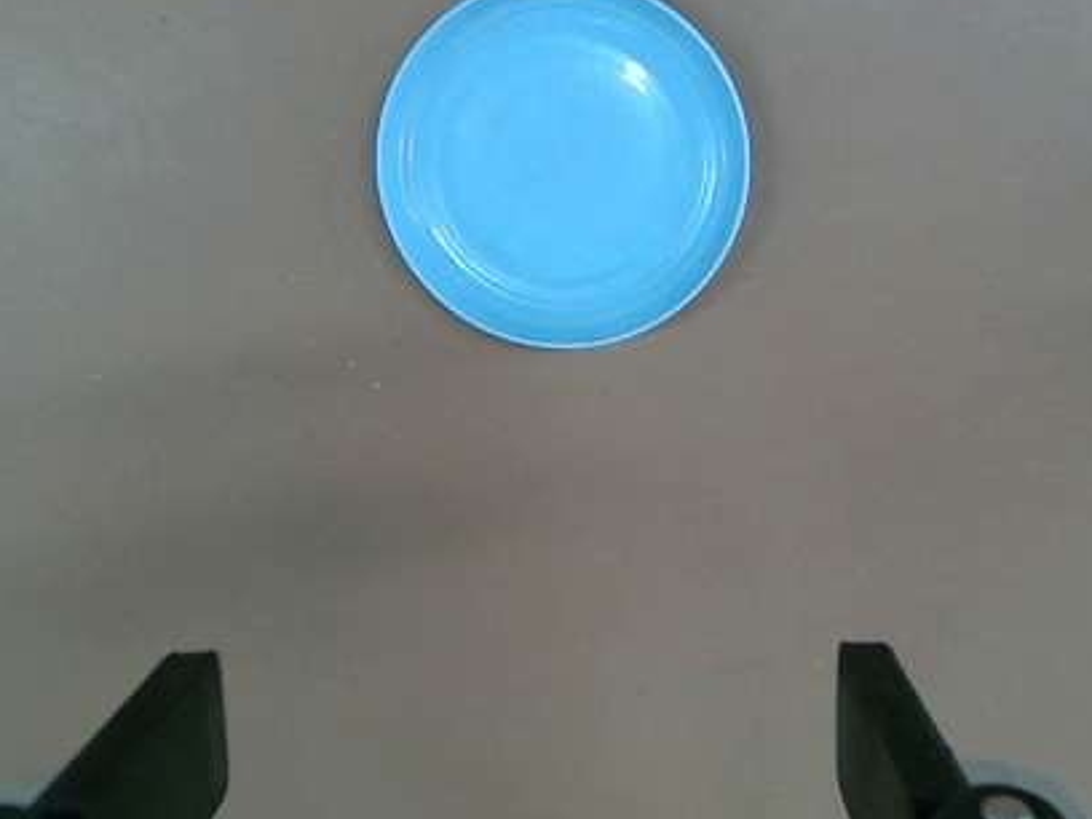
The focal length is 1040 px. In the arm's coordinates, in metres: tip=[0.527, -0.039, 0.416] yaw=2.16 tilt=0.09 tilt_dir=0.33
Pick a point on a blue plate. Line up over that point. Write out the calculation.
Blue plate: pixel (563, 161)
Spot straight below the gripper: (601, 258)
Gap right in the image ≈ -0.020 m
Gap up in the image ≈ 0.053 m
Image right, in the arm's axes = (cos(yaw), sin(yaw)) = (cos(2.16), sin(2.16)) = (-0.556, 0.831)
Image up, in the arm's axes = (-sin(yaw), cos(yaw)) = (-0.831, -0.556)
Move = gap right × image right + gap up × image up = -0.020 × (-0.556, 0.831) + 0.053 × (-0.831, -0.556) = (-0.033, -0.046) m
Target = tip + move = (0.527, -0.039) + (-0.033, -0.046) = (0.494, -0.085) m
Distance to move = √((-0.033)² + (-0.046)²) = 0.057 m
Lined up already (within 0.02 m)? 0.057 ≥ 0.02, so no
